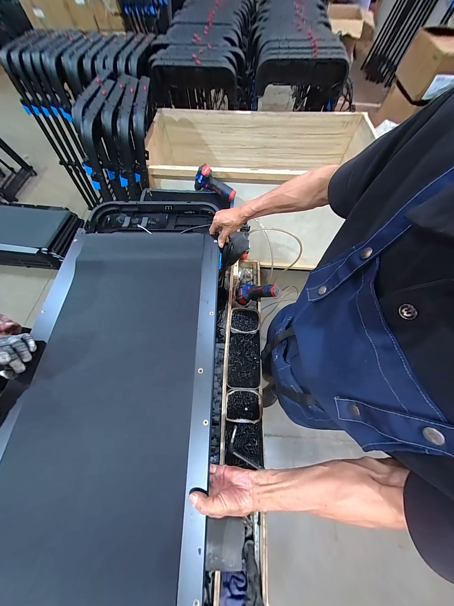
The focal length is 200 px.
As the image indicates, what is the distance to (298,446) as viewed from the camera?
1140 mm

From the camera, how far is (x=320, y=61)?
112.1cm

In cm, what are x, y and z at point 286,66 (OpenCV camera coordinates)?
(31.1, -123.6, 102.5)

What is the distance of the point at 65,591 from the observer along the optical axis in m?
0.33

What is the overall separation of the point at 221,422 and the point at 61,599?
429 millimetres

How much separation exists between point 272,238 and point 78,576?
1.46 metres

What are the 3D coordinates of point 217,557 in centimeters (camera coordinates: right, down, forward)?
(-1.8, 48.6, 37.4)

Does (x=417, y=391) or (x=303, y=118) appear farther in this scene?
(x=303, y=118)

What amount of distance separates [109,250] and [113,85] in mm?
865

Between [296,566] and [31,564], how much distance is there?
4.616 feet

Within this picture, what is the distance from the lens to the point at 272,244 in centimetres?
136.0

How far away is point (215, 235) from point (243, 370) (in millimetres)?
513

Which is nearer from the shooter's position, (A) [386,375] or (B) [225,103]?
(A) [386,375]

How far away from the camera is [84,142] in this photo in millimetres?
812

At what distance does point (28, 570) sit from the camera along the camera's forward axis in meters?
0.34

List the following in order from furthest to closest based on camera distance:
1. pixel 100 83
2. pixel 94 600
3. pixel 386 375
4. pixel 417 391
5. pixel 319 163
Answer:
pixel 319 163, pixel 100 83, pixel 94 600, pixel 386 375, pixel 417 391

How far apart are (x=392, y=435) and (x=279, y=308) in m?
1.34

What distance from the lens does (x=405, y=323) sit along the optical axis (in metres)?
0.19

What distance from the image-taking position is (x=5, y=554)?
1.123 feet

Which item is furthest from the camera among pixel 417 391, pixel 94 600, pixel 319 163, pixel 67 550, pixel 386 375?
pixel 319 163

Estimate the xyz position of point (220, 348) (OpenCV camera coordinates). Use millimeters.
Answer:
(-28, 188, 803)

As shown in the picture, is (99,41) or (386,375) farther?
(99,41)

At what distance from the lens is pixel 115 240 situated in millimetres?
623
